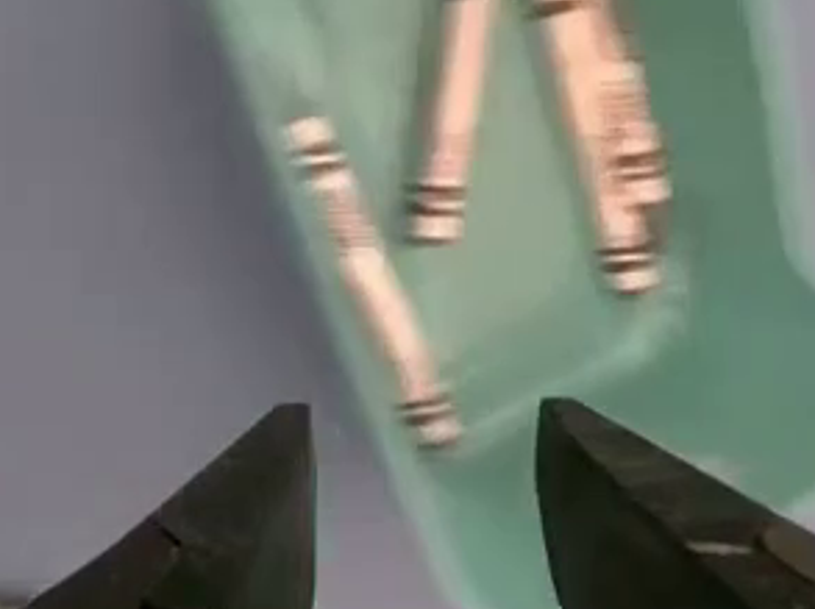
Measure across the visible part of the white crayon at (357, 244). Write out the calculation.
Real size: about 7.8 cm
Edge pixels: (303, 117), (441, 443)
Apparent size = sqrt((441 - 303)^2 + (443 - 117)^2) = 354 px
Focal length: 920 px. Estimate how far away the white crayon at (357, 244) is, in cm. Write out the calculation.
Depth = focal length * real size / apparent size = 920 * 7.8 / 354 = 20.3 cm
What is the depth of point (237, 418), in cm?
19.6
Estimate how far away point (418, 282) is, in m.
0.200
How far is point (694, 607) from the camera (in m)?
0.070
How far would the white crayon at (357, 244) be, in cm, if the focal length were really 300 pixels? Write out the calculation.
Depth = focal length * real size / apparent size = 300 * 7.8 / 354 = 6.6 cm
